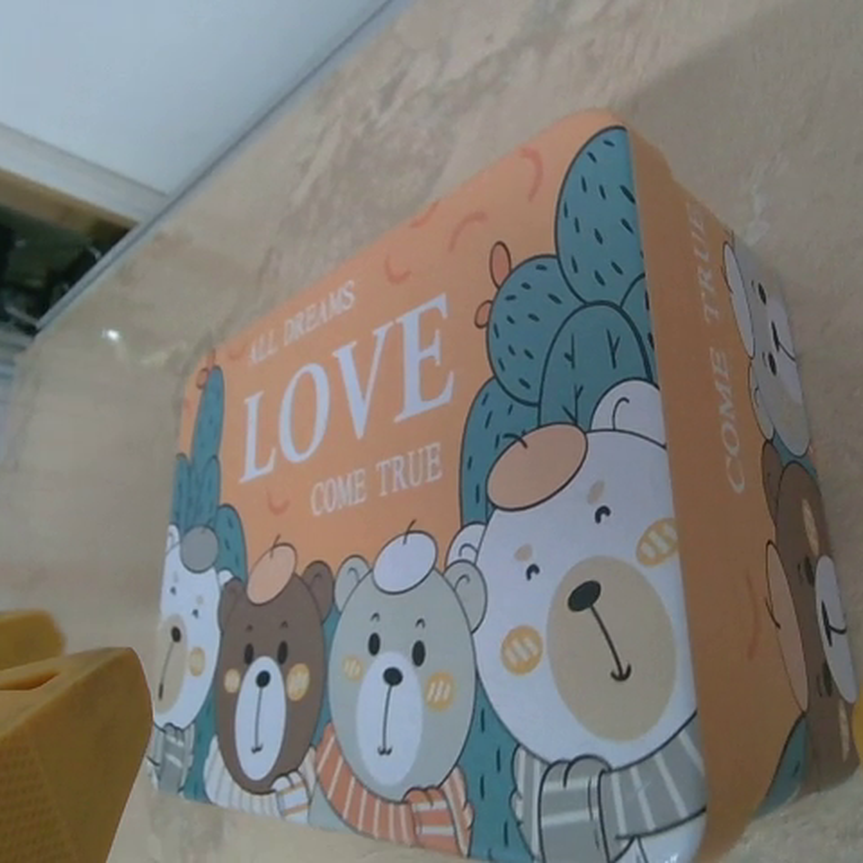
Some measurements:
> Along the approach axis only, how far from the fingertips to the box @ <502, 592>, in centimeters?
roughly 2.6 cm
